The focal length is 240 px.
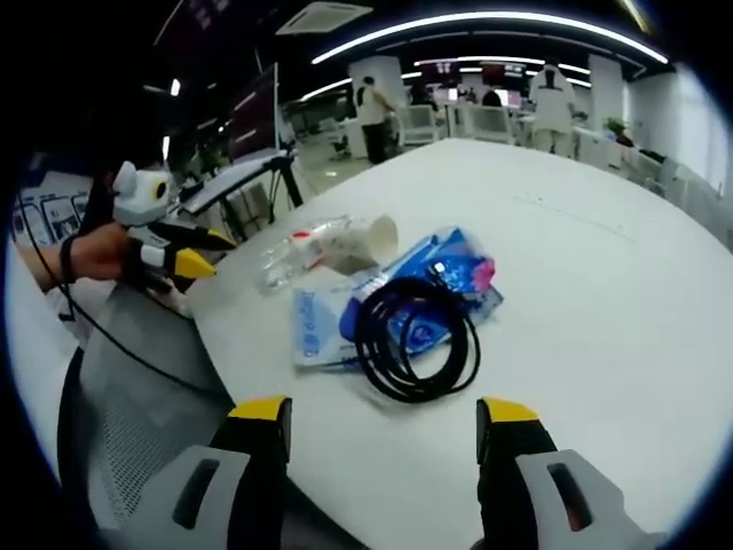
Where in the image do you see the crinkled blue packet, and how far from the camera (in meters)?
(426, 331), 0.222 meters

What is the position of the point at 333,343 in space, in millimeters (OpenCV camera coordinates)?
(-44, 58, 239)

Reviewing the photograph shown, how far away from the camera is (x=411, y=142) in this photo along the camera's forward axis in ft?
8.43

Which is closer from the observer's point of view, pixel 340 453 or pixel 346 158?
pixel 340 453

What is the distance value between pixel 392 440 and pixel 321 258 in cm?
26.4

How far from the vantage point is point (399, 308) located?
212 mm

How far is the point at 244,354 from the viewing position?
257 mm

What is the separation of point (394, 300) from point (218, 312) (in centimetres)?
29.9

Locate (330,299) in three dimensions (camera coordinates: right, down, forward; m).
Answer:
(-0.055, 0.017, 0.284)

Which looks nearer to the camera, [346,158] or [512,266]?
[512,266]

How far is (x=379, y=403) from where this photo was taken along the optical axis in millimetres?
192

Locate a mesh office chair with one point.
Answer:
(138, 413)

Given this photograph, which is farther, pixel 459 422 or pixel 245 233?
pixel 245 233

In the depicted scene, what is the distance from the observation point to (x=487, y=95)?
1.54m

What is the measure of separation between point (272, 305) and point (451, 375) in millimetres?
248

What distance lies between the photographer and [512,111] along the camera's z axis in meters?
2.04

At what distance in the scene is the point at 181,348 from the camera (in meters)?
0.25

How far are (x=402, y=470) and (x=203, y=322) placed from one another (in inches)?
14.05

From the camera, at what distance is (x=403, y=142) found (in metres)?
2.62
